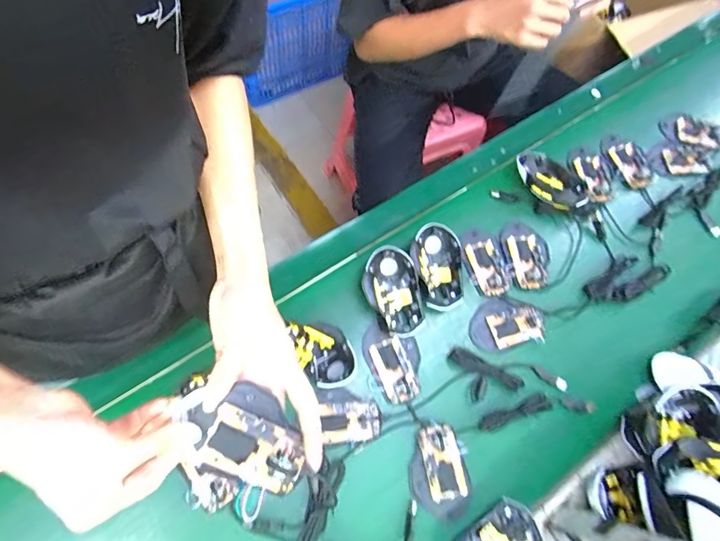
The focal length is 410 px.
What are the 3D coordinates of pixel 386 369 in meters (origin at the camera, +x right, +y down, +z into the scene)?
(0.035, 0.132, 0.565)

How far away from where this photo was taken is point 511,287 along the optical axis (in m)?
0.621

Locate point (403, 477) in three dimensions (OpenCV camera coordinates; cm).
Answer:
(5.4, 26.1, 53.4)

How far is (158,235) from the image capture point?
343mm

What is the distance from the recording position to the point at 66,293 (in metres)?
0.322

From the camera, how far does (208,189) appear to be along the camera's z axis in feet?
1.213

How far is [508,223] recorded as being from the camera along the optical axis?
0.660 meters

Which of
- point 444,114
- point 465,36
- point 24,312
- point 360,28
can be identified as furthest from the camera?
point 444,114

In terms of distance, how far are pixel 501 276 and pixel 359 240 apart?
21.6 centimetres

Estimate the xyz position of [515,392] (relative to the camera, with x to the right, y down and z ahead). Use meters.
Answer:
(0.207, 0.162, 0.565)

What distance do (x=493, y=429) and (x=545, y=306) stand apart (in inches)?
7.44

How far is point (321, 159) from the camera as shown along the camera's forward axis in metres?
1.590

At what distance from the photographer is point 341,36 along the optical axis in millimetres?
1349

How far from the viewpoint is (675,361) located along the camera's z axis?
58.5 centimetres

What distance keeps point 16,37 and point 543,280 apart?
0.630 metres

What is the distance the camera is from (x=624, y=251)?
664 millimetres

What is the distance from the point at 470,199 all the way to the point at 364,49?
1.171 feet

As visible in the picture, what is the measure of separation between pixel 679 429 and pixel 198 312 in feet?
1.878

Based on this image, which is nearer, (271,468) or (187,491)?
(271,468)

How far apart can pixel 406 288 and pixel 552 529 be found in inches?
13.28

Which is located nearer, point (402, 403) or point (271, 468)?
point (271, 468)

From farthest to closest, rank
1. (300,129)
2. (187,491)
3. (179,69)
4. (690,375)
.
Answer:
(300,129), (690,375), (187,491), (179,69)

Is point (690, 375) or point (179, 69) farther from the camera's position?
point (690, 375)
